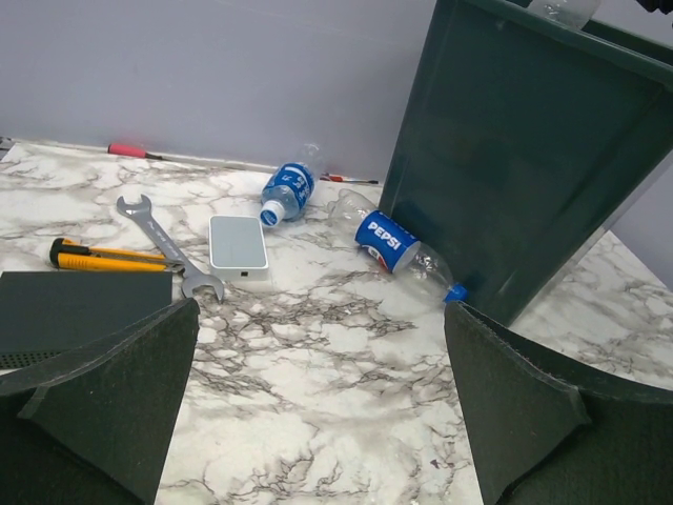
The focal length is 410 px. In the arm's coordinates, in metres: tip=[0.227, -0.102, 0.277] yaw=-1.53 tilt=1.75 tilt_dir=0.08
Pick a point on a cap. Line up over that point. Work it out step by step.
Cap: at (271, 215)
Spot straight below the gripper: below the picture
Error right in the picture ≈ -0.032 m
Error up in the picture ≈ 0.369 m
Picture right, in the arm's axes = (cos(yaw), sin(yaw)) = (cos(-1.53), sin(-1.53)) = (0.041, -0.999)
Picture up, in the arm's axes = (-sin(yaw), cos(yaw)) = (0.999, 0.041)
Move = error right · picture right + error up · picture up = -0.032 · (0.041, -0.999) + 0.369 · (0.999, 0.041) = (0.367, 0.047) m
New position = tip + move = (0.227, -0.102) + (0.367, 0.047) = (0.594, -0.055) m
Distance to move = √(0.367² + 0.047²) = 0.370 m
Lined up before the move (within 0.02 m)? 0.370 ≥ 0.02, so no
